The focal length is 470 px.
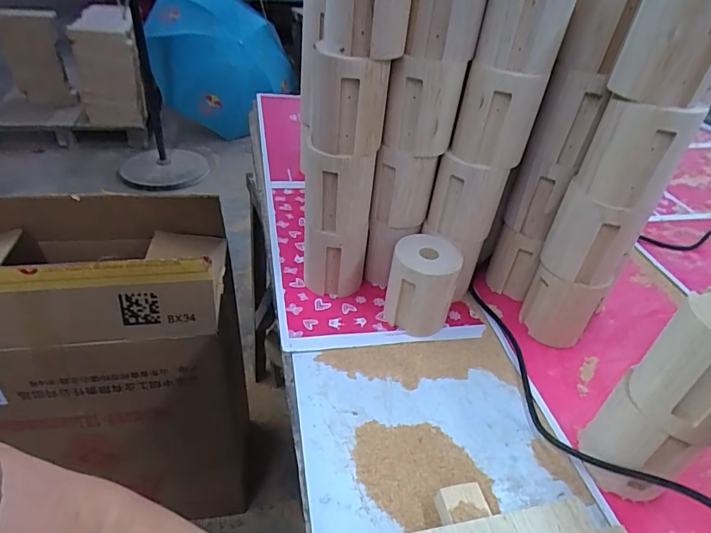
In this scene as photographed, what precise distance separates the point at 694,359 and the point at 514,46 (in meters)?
0.329

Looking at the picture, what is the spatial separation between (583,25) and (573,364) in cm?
37.5

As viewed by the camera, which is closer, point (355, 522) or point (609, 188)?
point (355, 522)

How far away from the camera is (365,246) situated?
0.604 m

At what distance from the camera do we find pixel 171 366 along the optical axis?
72.2cm

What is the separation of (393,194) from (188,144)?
2.406m

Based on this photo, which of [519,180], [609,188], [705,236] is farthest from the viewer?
[705,236]

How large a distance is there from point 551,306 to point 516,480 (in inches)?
8.33

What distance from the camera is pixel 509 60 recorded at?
1.564 ft

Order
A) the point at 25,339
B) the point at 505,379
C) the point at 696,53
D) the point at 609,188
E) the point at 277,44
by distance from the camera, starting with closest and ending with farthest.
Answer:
1. the point at 696,53
2. the point at 609,188
3. the point at 505,379
4. the point at 25,339
5. the point at 277,44

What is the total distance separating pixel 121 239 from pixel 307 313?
0.469 m

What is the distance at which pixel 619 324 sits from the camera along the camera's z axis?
2.063 feet

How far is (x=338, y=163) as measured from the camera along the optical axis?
0.508 m

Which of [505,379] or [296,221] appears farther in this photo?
[296,221]

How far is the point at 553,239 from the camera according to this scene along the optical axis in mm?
549

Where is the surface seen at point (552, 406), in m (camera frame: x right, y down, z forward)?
(0.217, 0.154, 0.515)

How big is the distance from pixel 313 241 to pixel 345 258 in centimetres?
4.5

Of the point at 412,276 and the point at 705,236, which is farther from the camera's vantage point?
the point at 705,236

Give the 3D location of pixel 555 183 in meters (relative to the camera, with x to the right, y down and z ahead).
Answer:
(0.235, -0.098, 0.551)

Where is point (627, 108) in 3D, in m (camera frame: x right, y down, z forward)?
(0.253, -0.148, 0.436)

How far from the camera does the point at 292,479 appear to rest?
108.6 cm

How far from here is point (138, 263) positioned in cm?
63.6

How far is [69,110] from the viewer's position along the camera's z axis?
7.833 ft
